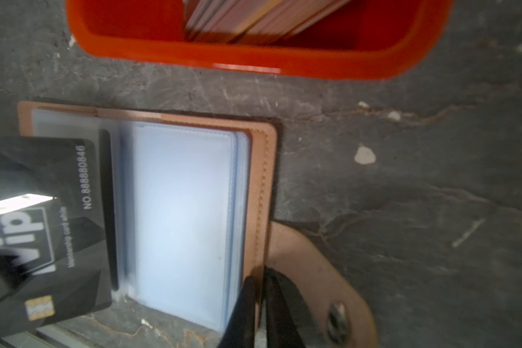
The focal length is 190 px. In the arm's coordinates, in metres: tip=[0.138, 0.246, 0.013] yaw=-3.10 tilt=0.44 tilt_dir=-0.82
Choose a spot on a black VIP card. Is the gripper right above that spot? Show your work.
Black VIP card: pixel (50, 225)
Where the gripper would land: (259, 285)
Gap right in the image ≈ -0.089 m
Gap up in the image ≈ 0.030 m
Image right, in the arm's axes = (cos(yaw), sin(yaw)) = (cos(-3.10), sin(-3.10)) = (-0.999, -0.042)
Image up, in the arm's axes = (-sin(yaw), cos(yaw)) = (0.042, -0.999)
Move = gap right × image right + gap up × image up = -0.089 × (-0.999, -0.042) + 0.030 × (0.042, -0.999) = (0.090, -0.026) m
Target = tip + move = (0.138, 0.246) + (0.090, -0.026) = (0.228, 0.220) m
Length of the move = √(0.090² + (-0.026)²) = 0.094 m
Lined up (within 0.02 m)? 0.094 ≥ 0.02, so no
